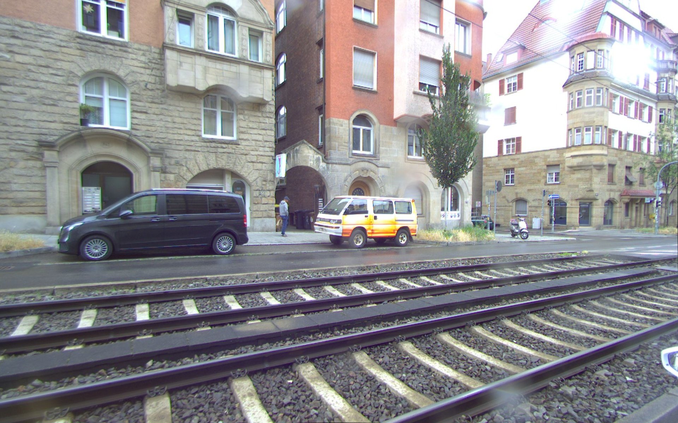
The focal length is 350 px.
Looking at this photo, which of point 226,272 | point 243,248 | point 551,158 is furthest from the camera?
point 551,158

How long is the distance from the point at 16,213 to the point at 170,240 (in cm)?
636

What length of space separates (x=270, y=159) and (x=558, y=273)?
1206 centimetres

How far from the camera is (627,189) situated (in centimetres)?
3490

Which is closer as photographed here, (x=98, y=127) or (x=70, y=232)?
(x=70, y=232)

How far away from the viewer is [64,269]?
7.31 meters

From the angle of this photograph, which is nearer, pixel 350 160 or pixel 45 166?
pixel 45 166

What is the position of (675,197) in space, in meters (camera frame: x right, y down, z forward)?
(40.98, -1.92, 42.67)

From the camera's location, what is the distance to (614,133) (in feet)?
111

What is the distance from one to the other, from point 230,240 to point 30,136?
789cm

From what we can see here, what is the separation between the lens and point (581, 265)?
9669 millimetres

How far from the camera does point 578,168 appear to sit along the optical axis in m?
32.3

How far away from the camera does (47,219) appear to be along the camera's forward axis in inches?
469

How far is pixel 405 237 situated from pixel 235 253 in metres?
7.20

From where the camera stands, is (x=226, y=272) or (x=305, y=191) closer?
(x=226, y=272)

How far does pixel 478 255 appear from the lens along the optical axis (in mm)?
10789

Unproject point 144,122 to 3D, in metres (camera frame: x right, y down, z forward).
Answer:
(-7.62, -3.41, 13.47)

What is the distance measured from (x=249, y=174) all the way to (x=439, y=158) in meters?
9.10

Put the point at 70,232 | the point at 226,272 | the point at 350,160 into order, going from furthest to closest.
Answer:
the point at 350,160 → the point at 226,272 → the point at 70,232

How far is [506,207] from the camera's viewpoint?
38524 millimetres

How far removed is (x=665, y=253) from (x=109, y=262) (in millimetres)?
18315

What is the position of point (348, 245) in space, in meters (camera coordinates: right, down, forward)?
(0.24, 1.15, 13.03)

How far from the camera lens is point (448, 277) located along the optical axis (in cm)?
826
